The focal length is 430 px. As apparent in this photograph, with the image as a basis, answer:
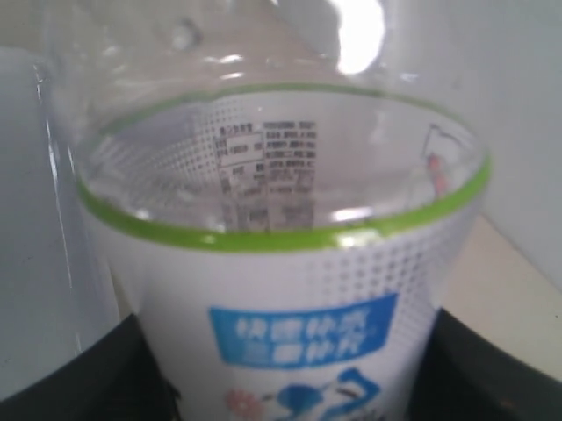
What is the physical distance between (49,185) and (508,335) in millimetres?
295

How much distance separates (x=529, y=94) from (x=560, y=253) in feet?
0.416

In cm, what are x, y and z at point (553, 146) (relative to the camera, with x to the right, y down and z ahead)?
(20.7, -3.8, 33.1)

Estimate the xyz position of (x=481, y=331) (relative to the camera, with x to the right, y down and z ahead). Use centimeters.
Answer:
(12.9, 8.7, 28.0)

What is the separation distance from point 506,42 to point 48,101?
34.3cm

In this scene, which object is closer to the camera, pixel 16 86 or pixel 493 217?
pixel 16 86

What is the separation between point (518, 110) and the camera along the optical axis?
1.145 feet

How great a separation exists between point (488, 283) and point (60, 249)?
0.931 ft

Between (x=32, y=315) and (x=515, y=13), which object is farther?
(x=515, y=13)

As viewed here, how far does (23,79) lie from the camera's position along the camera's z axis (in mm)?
286

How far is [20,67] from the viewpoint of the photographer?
29.4 cm

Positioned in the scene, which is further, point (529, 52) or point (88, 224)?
point (529, 52)

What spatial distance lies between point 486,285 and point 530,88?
0.516ft

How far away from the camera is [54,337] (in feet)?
0.588

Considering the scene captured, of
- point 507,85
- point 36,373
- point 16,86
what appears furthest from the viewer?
point 507,85

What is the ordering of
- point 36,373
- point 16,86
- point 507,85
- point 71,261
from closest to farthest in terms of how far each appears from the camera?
point 36,373, point 71,261, point 16,86, point 507,85

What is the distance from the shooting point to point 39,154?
245 millimetres

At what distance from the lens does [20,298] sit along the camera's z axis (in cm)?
18.6

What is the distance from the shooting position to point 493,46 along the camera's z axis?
1.177 ft

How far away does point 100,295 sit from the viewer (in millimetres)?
196

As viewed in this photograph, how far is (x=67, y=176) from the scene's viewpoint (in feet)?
0.787

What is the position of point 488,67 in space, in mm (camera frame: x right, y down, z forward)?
(174, -107, 364)

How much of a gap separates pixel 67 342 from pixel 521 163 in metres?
0.344
